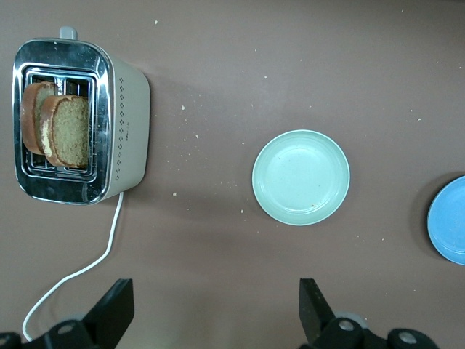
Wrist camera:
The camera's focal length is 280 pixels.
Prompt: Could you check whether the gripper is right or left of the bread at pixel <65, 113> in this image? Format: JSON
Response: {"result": "right"}

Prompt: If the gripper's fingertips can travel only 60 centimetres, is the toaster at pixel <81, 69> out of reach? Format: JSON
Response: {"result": false}

